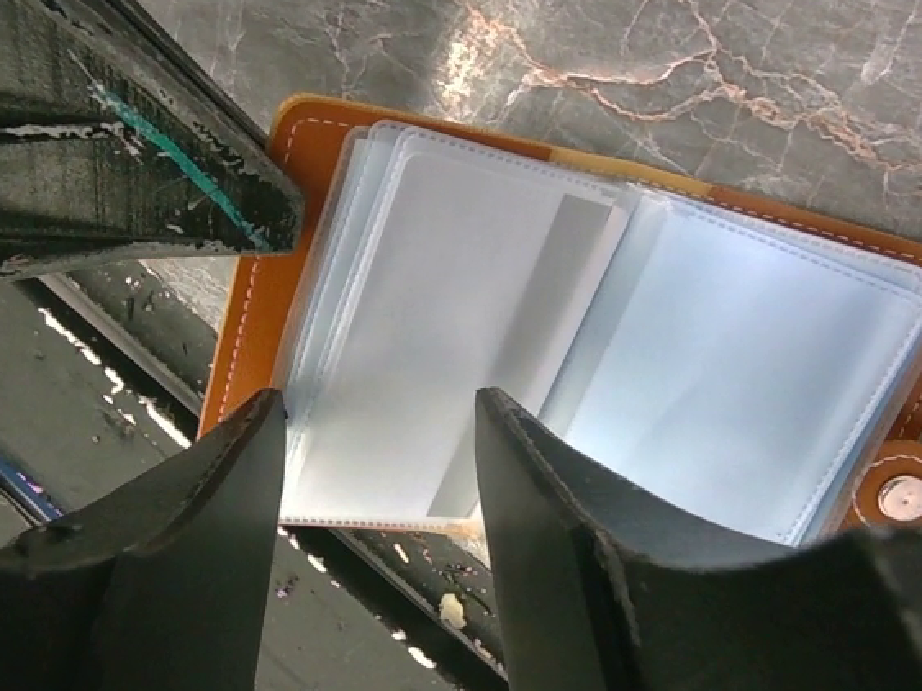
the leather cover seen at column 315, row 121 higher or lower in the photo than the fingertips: higher
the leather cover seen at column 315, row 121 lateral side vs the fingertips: left
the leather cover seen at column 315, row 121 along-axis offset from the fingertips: 0.021 m
